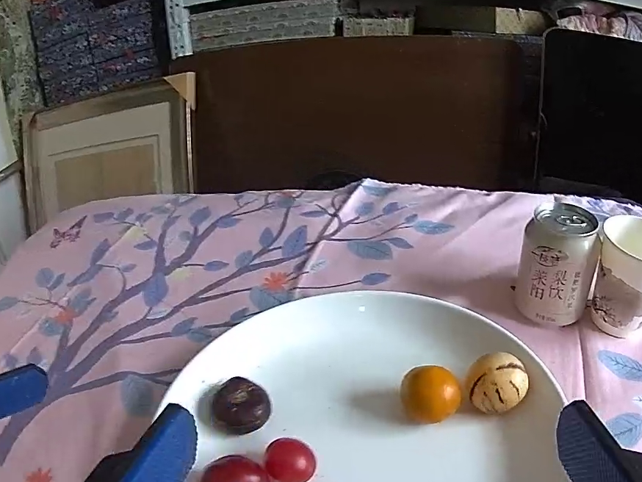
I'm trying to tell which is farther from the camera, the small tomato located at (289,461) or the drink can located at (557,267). drink can
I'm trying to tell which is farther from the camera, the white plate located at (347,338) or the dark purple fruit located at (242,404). white plate
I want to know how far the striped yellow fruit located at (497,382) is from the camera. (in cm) 27.2
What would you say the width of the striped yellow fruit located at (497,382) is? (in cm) 4.2
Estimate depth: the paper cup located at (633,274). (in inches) 12.0
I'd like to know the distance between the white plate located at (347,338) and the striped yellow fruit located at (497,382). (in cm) 12.3
